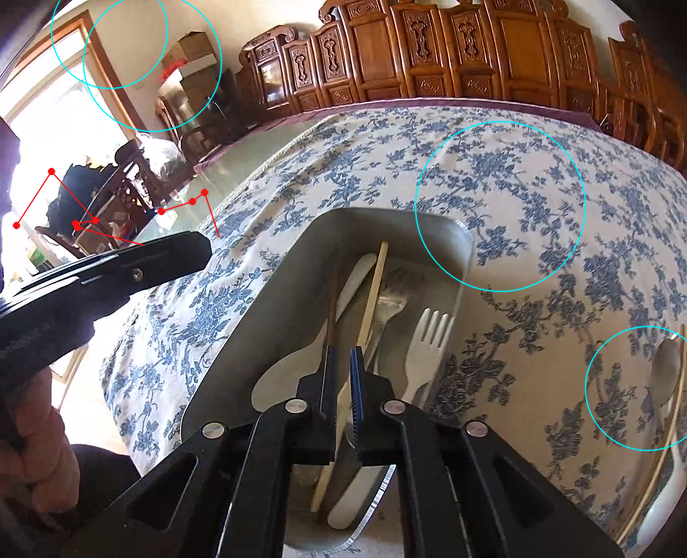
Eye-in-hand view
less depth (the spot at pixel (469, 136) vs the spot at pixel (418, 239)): spot at pixel (418, 239)
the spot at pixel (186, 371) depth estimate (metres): 0.22
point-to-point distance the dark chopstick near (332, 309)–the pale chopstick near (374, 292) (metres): 0.04
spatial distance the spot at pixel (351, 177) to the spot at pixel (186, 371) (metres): 0.31
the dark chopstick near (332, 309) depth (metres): 0.21
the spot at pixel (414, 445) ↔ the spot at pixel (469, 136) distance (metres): 0.45
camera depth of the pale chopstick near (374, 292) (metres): 0.18
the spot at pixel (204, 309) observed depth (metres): 0.27
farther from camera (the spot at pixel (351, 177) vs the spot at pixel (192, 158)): spot at pixel (192, 158)
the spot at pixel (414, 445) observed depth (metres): 0.06
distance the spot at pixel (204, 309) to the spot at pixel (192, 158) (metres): 1.57
